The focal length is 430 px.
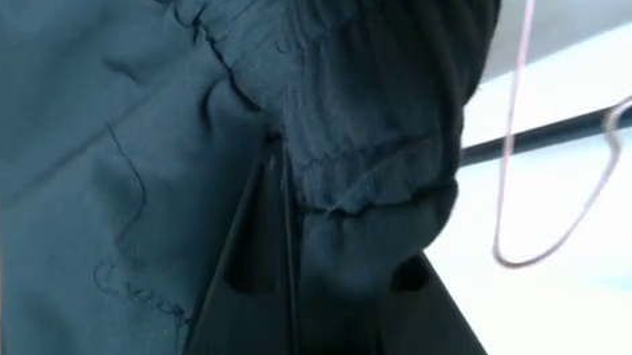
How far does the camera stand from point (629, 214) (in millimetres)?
645

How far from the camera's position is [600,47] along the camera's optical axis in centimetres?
57.0

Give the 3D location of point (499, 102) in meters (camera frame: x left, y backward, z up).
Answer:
(-0.289, -0.714, 0.120)

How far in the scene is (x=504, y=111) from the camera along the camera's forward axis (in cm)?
71.6

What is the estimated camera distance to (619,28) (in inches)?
21.38

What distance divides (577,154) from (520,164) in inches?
3.68

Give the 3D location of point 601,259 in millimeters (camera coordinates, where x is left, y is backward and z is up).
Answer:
(-443, -710, -128)

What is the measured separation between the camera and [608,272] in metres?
0.713

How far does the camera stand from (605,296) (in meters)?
0.730

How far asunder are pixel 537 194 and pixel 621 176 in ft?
0.428

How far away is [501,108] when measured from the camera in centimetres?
71.9

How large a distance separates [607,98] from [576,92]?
0.119 feet

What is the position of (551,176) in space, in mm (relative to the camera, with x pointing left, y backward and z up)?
(-368, -711, 1)

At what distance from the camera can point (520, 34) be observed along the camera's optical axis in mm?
631

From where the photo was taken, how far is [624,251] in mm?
676
